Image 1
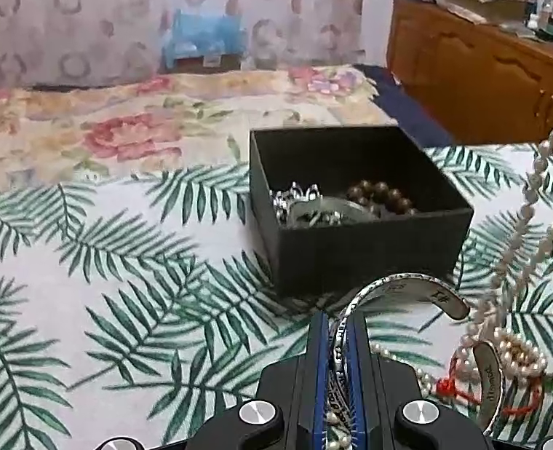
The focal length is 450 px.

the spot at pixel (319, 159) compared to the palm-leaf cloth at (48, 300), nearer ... the palm-leaf cloth at (48, 300)
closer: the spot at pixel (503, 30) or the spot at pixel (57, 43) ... the spot at pixel (503, 30)
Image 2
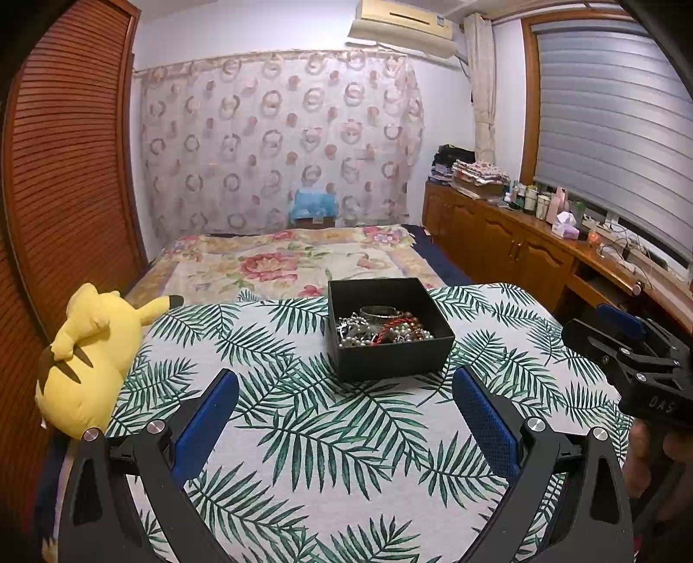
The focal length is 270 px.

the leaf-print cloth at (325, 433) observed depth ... 23 centimetres
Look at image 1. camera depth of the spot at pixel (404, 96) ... 139 centimetres
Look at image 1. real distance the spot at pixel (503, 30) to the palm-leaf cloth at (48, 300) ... 178 centimetres
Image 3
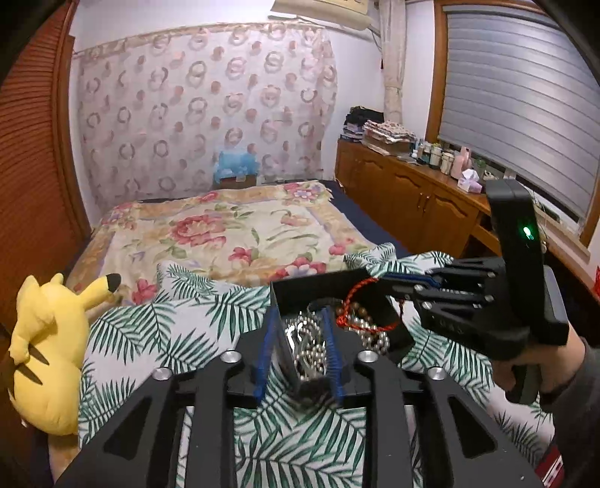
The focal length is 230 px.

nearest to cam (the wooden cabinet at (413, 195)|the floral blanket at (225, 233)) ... the floral blanket
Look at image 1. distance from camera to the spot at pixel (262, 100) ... 130 centimetres
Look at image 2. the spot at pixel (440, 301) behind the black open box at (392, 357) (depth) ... 16 centimetres
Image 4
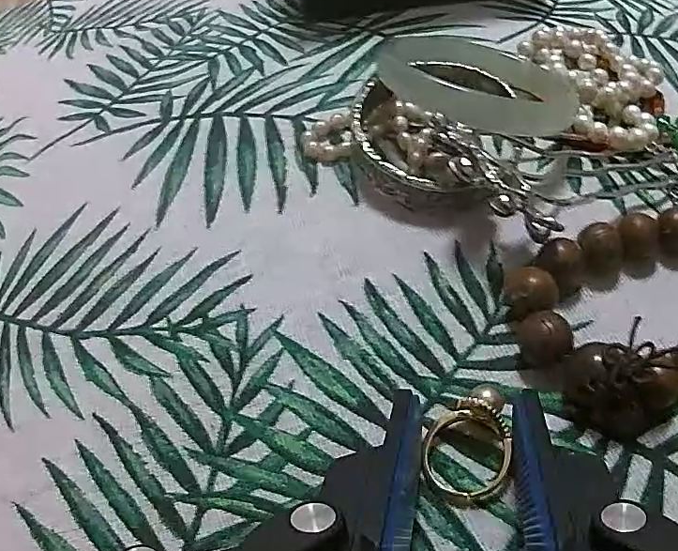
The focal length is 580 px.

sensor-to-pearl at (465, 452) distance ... 13 centimetres
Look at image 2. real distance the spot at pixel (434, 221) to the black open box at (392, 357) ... 211 centimetres
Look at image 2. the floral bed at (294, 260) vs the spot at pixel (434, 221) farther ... the spot at pixel (434, 221)
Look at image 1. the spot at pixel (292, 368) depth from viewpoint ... 10 centimetres
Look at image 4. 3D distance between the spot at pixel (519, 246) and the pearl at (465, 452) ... 7 centimetres
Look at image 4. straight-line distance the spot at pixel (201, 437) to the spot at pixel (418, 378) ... 6 centimetres
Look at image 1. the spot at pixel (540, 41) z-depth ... 143 centimetres
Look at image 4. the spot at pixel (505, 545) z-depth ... 11 centimetres
